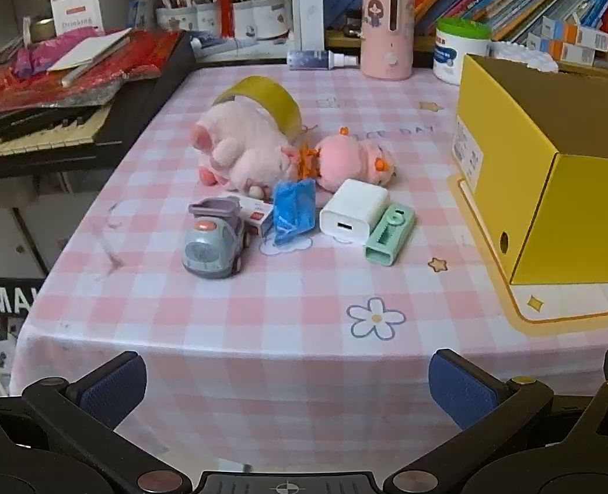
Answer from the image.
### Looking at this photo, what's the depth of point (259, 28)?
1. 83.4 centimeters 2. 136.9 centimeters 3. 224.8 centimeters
1.

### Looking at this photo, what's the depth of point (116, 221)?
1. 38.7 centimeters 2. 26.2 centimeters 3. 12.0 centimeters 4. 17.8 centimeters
1.

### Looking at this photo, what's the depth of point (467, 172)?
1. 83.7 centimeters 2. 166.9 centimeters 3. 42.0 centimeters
3.

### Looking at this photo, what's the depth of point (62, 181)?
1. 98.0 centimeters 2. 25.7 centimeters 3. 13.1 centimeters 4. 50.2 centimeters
1.

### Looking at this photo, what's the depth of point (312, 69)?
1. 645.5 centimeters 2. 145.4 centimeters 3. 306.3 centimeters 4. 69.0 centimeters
4.

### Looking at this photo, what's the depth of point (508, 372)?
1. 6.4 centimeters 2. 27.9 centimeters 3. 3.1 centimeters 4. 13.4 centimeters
2.

